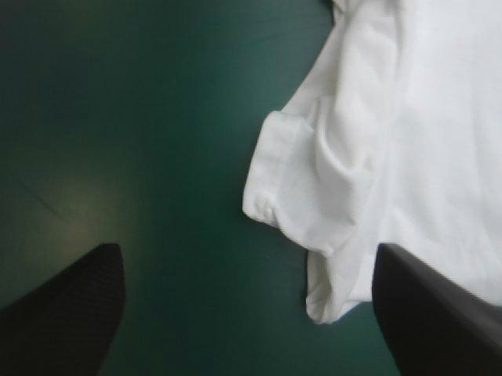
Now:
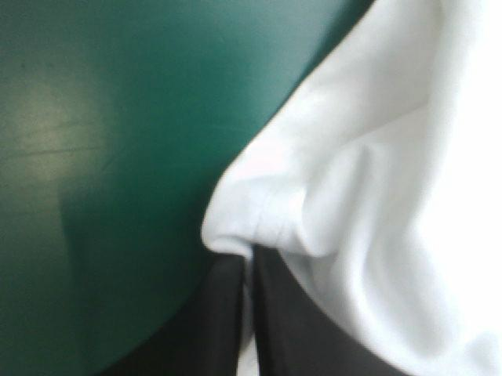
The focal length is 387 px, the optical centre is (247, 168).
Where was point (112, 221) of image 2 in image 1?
[222, 135]
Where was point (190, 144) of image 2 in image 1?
[257, 104]
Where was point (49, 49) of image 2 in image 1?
[211, 67]
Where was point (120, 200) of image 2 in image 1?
[227, 126]
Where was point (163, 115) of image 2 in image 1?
[248, 92]
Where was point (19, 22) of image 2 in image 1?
[202, 57]
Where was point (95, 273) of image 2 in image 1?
[211, 159]
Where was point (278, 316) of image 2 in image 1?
on the gripper
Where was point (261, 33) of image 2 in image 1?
[287, 64]
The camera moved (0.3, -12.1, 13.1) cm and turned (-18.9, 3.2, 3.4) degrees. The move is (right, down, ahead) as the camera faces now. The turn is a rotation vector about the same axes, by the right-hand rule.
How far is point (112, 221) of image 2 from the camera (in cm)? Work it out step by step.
Match in image 1: (222, 135)
Lens distortion: small
Without the rotation = (222, 135) rotated by (18.9, -3.2, -3.4) degrees = (191, -1)
Parallax in y = -1 − 221 = -222 px
Pixels from centre = -1 − 168 = -169 px
Depth = (focal length × move down − pixels from centre × move ahead) / parallax = (387 × (-12.1) − (-169) × 13.1) / (-222) = (-4682.7 − (-2213.9)) / (-222) = -2468.8 / (-222) = 11.1 cm
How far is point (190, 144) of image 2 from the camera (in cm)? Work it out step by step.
Match in image 1: (257, 104)
Lens distortion: small
Without the rotation = (257, 104) rotated by (18.9, -3.2, -3.4) degrees = (227, -40)
Parallax in y = -40 − 144 = -184 px
Pixels from centre = -40 − 168 = -208 px
Depth = (focal length × move down − pixels from centre × move ahead) / parallax = (387 × (-12.1) − (-208) × 13.1) / (-184) = (-4682.7 − (-2724.8)) / (-184) = -1957.9 / (-184) = 10.6 cm
